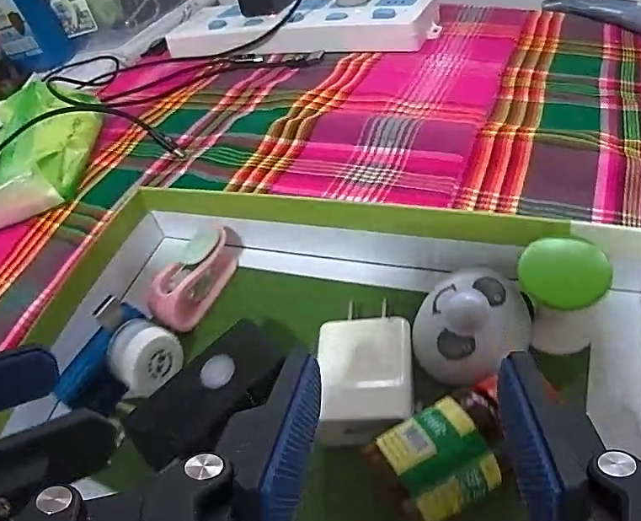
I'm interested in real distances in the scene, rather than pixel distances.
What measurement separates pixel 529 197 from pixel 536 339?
0.088 metres

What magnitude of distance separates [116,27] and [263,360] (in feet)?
1.829

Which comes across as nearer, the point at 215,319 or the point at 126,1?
the point at 215,319

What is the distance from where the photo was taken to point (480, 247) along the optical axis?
0.629 ft

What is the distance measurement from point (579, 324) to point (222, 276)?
0.502 ft

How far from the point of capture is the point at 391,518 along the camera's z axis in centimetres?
14.8

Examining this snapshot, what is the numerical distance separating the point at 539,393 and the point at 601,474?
2.7 centimetres

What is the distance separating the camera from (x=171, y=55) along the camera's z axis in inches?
18.42

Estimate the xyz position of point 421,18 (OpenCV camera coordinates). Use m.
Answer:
(0.073, -0.184, 0.360)

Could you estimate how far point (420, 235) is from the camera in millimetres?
200

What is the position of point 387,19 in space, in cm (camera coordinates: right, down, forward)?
(4.7, -18.1, 36.0)

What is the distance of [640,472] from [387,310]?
5.49 inches

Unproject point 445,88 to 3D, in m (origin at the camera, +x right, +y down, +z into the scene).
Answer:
(0.080, -0.113, 0.320)

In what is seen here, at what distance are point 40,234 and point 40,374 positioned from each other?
19.5cm

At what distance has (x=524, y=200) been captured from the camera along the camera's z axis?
23.1cm

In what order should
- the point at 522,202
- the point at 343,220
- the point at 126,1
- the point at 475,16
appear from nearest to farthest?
the point at 343,220, the point at 522,202, the point at 475,16, the point at 126,1

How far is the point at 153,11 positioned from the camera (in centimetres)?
60.6

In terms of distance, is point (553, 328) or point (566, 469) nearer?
point (566, 469)

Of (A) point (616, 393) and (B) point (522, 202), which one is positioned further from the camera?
(B) point (522, 202)

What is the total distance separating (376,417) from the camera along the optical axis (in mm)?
153

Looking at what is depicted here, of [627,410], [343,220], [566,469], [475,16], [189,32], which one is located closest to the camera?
[566,469]

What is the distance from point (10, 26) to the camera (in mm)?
536

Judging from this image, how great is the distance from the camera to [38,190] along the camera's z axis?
31.2 cm
